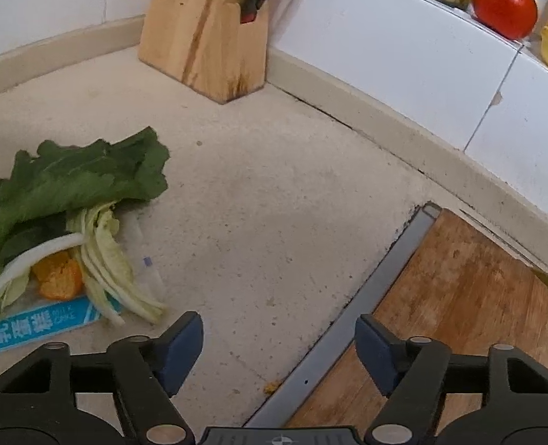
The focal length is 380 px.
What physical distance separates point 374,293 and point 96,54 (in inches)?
17.14

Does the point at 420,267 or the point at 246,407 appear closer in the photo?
the point at 246,407

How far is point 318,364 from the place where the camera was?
206 millimetres

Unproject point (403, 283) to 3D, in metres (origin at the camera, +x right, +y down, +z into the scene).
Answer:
(0.084, 0.039, 0.238)

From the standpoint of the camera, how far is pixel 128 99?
1.201ft

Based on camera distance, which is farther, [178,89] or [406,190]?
[178,89]

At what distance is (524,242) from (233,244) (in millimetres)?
292

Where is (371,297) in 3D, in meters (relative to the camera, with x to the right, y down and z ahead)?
(0.065, 0.050, 0.248)

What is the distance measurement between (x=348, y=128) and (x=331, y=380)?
0.967 feet

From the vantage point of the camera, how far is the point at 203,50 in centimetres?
36.4

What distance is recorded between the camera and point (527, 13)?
0.261m

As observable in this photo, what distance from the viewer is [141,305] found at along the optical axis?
207 millimetres

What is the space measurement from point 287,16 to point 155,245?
0.310 m

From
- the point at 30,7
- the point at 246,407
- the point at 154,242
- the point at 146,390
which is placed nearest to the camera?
the point at 146,390

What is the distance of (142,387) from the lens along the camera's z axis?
7.0 centimetres

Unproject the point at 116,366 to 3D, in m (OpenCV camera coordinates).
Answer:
(-0.036, 0.033, 0.078)

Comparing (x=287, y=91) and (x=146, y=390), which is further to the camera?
(x=287, y=91)

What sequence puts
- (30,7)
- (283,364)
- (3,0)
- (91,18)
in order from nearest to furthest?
(283,364), (3,0), (30,7), (91,18)

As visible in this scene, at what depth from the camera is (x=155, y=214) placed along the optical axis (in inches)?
10.54

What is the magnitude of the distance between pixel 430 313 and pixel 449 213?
0.111m

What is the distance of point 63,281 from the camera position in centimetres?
19.5

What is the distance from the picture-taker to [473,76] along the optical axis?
0.309 m

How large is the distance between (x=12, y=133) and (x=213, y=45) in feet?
0.712
